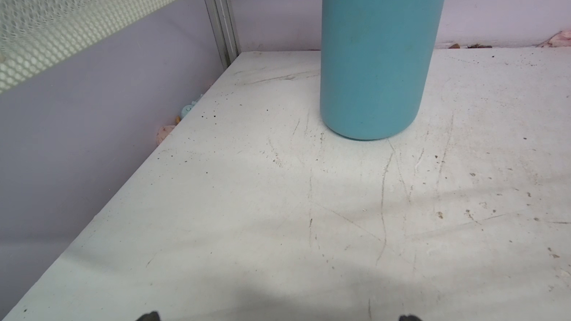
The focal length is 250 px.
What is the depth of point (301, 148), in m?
0.25
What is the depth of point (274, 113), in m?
0.30
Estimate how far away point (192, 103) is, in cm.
38.2
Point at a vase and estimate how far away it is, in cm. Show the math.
Pixel: (372, 59)
Opposite edges: (320, 56), (430, 58)
Span in pixels = sqrt((430 - 320)^2 + (58 - 56)^2) = 110 px
Physical span ≈ 9.0 cm
Depth = focal length * physical span / span in pixels = 250 * 9.0 / 110 = 20.5 cm
